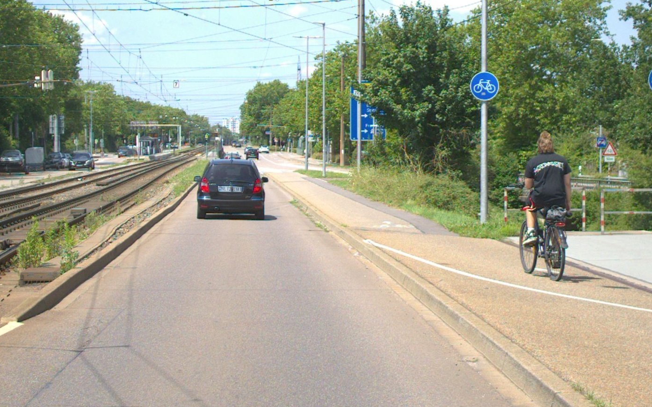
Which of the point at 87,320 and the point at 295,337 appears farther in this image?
the point at 87,320

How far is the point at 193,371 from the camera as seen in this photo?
37.4 feet

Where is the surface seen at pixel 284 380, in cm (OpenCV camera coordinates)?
(-28, 120, 1098)

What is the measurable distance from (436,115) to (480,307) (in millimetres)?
34700

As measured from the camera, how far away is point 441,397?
33.9ft

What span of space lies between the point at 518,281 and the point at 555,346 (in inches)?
274

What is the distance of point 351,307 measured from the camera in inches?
657

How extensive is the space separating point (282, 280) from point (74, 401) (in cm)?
1026

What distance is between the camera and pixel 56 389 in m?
10.4

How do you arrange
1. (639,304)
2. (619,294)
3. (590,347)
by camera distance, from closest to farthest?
(590,347), (639,304), (619,294)

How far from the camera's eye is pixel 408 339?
13761mm

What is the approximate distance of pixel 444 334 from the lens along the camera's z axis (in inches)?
554

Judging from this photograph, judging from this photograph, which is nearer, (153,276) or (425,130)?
(153,276)

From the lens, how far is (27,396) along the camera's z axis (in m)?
10.00

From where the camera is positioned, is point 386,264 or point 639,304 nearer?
point 639,304

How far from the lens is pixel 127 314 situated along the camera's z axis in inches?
629

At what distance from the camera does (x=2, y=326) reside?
15.1 meters

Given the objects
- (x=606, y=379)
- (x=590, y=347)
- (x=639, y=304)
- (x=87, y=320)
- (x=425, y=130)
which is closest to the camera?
(x=606, y=379)

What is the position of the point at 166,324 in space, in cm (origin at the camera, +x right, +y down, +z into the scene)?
(-147, 111, 1477)

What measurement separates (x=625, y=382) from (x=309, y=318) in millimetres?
5660

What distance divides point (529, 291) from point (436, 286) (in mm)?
1063

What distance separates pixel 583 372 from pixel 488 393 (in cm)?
64

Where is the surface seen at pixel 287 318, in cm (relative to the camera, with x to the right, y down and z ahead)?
(-37, 110, 1544)
